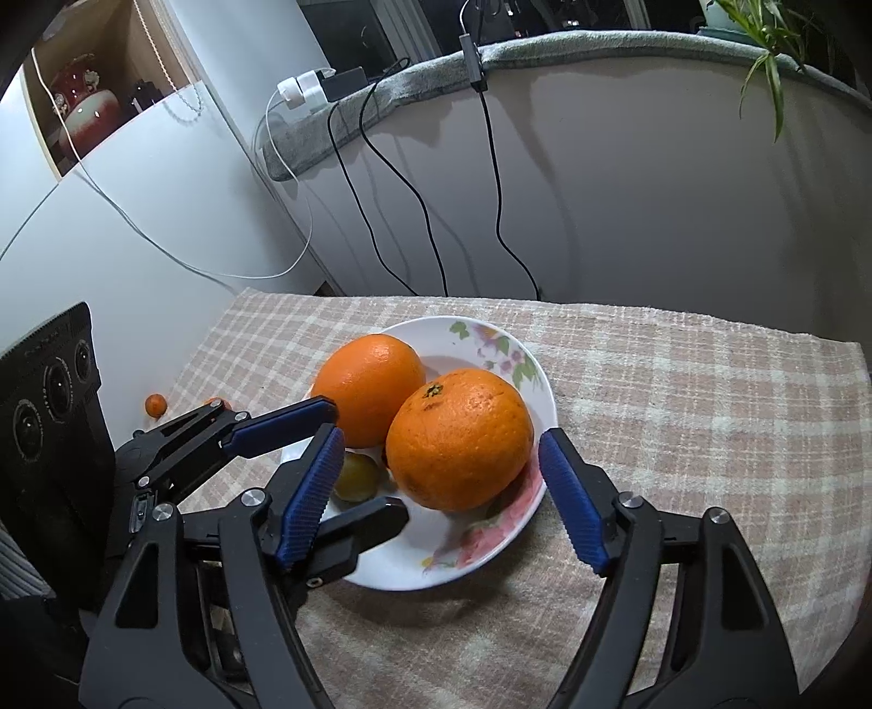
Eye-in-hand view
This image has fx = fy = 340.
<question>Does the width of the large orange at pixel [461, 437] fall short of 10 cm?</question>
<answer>yes</answer>
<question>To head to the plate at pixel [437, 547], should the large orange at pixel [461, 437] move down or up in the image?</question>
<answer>down</answer>
